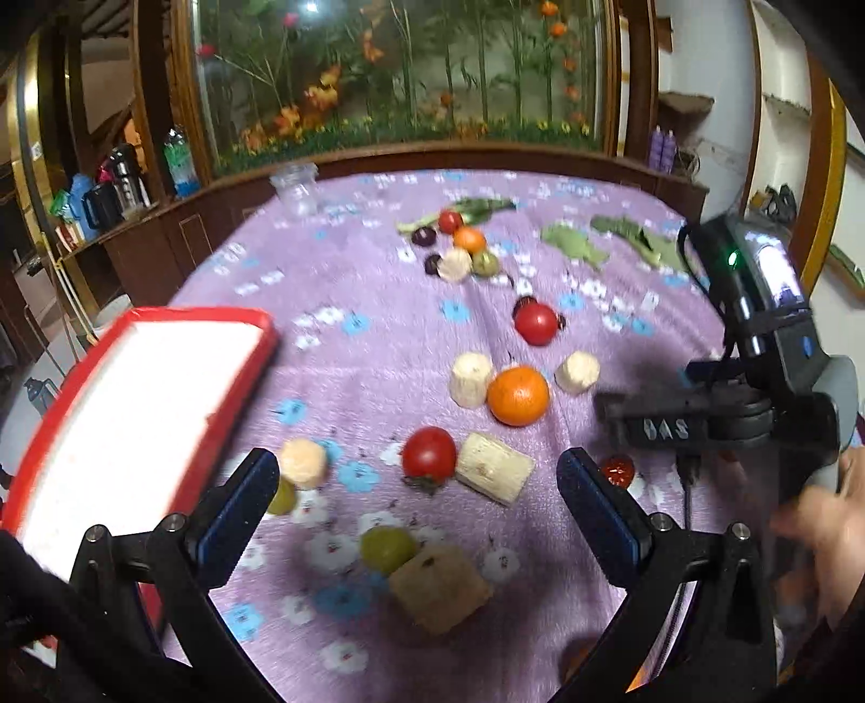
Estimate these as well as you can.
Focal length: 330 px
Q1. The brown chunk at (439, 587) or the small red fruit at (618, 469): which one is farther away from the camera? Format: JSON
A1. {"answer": "small red fruit"}

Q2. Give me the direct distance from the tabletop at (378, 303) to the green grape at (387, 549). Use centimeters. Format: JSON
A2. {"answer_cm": 21.5}

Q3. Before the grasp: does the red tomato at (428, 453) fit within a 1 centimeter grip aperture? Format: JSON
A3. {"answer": false}

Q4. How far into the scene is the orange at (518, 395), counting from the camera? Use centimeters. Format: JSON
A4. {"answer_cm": 17.9}

